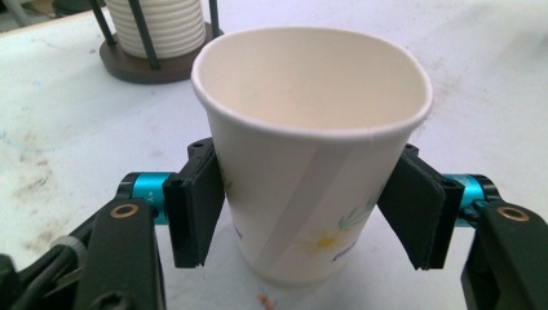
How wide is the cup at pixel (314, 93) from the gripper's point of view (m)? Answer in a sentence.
For the cup at pixel (314, 93), the width is 0.054 metres.

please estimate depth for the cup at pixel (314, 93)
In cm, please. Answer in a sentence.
The estimated depth of the cup at pixel (314, 93) from the camera is 10.5 centimetres.

